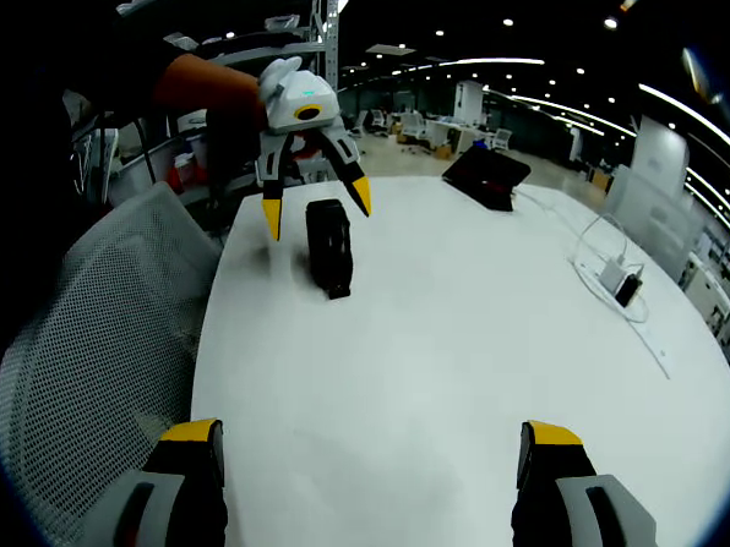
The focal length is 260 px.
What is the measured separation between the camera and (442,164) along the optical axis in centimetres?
333.1

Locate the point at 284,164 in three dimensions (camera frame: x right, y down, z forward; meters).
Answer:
(-0.096, -0.132, 0.283)

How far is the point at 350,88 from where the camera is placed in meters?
4.537

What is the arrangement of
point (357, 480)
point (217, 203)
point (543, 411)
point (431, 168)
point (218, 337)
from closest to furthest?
point (357, 480) → point (543, 411) → point (218, 337) → point (217, 203) → point (431, 168)

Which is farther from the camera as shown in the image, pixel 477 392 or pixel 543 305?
pixel 543 305

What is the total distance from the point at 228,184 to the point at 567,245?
130.6cm

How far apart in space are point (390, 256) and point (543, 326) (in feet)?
0.683

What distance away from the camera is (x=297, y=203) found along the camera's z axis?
0.528 m

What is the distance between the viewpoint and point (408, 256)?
33.4cm

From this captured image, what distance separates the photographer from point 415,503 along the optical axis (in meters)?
0.118

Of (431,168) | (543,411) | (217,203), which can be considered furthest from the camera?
(431,168)

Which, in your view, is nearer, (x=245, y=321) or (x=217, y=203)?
(x=245, y=321)

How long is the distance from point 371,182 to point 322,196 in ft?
0.414

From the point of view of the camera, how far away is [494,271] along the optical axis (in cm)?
31.1

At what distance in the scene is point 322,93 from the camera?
213 mm

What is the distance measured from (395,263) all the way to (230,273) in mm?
214

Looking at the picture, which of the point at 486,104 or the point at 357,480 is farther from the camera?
the point at 486,104

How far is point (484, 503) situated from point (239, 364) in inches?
9.10

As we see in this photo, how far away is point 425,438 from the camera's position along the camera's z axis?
0.515ft

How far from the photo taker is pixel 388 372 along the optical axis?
20.3 cm

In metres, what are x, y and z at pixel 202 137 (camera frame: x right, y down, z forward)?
(-0.780, -0.675, 0.953)

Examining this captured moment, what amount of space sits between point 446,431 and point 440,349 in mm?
78

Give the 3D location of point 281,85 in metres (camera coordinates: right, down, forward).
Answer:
(-0.086, -0.195, 0.205)
